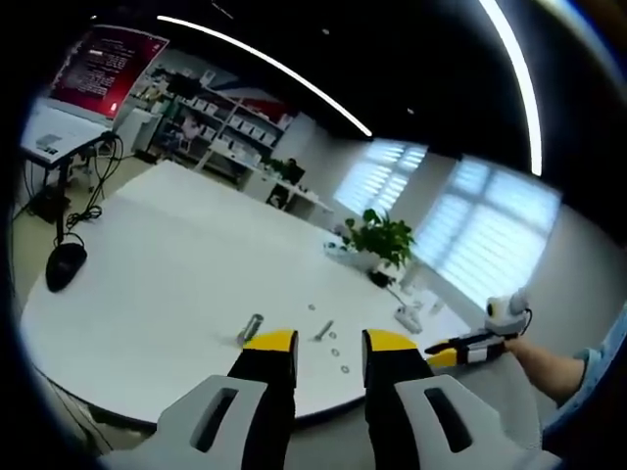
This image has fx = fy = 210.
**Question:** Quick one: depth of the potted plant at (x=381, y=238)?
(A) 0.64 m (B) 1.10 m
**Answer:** B

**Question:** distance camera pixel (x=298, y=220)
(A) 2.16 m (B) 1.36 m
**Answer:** B

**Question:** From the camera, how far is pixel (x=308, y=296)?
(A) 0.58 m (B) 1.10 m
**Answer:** A

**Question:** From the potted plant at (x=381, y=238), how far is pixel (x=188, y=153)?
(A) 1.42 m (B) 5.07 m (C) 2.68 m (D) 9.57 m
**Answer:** B

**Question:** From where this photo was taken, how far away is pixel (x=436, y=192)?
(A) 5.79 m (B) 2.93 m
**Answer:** B

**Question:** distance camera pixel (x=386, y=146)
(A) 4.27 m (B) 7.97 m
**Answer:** A

